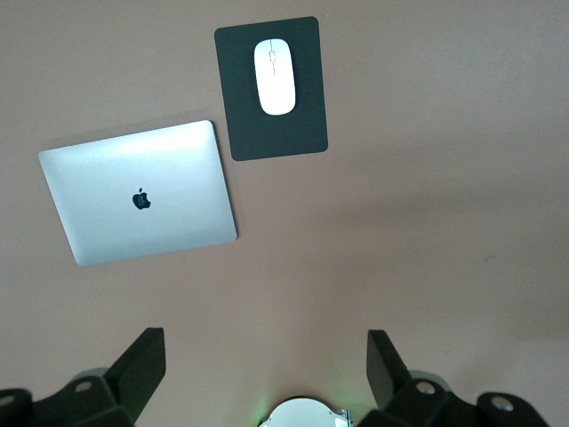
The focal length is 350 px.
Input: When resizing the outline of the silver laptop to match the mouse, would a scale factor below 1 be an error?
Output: No.
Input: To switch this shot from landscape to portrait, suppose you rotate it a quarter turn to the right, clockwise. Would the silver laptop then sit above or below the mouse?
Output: Above.
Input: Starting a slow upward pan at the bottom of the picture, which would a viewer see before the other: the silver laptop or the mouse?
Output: The silver laptop.
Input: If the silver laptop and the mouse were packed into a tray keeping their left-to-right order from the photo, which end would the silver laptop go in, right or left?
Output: Left.
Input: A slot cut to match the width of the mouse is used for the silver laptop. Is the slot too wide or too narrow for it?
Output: Too narrow.
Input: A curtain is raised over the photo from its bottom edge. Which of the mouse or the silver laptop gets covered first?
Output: The silver laptop.
